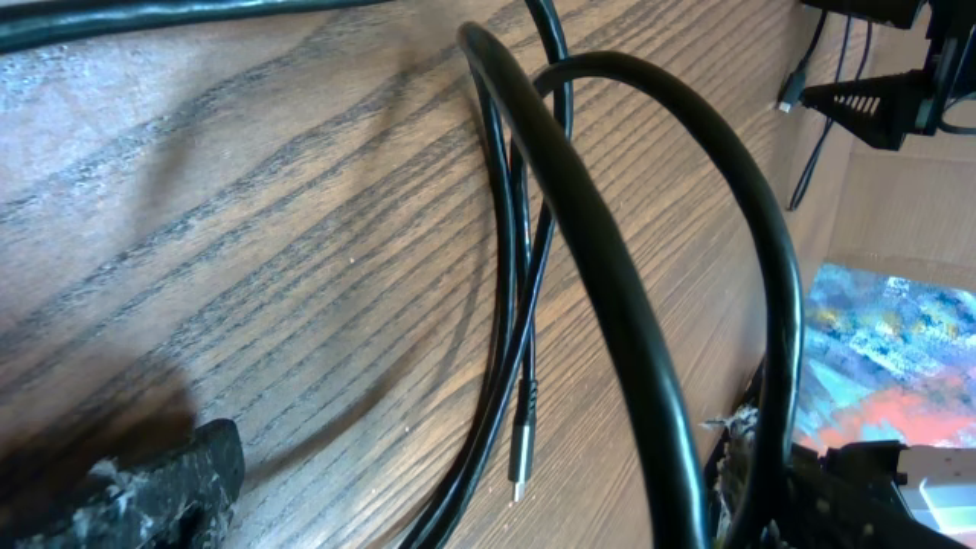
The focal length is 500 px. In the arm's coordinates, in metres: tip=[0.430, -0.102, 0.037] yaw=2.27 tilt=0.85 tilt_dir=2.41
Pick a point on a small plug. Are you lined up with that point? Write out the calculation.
Small plug: at (523, 429)
Spot straight below the gripper: (346, 364)
Error right in the picture: about 0.063 m
Error up in the picture: about -0.050 m
Picture right, in the arm's axes = (cos(yaw), sin(yaw)) = (cos(2.27), sin(2.27)) = (-0.644, 0.765)
Picture up, in the arm's axes = (-sin(yaw), cos(yaw)) = (-0.765, -0.644)
Move = error right * picture right + error up * picture up = 0.063 * (-0.644, 0.765) + (-0.050) * (-0.765, -0.644) = (-0.002, 0.080) m
New position = tip + move = (0.430, -0.102) + (-0.002, 0.080) = (0.428, -0.022) m
Length of the move = sqrt((-0.002)^2 + 0.080^2) = 0.080 m
Lined up (within 0.02 m)? 0.080 >= 0.02, so no
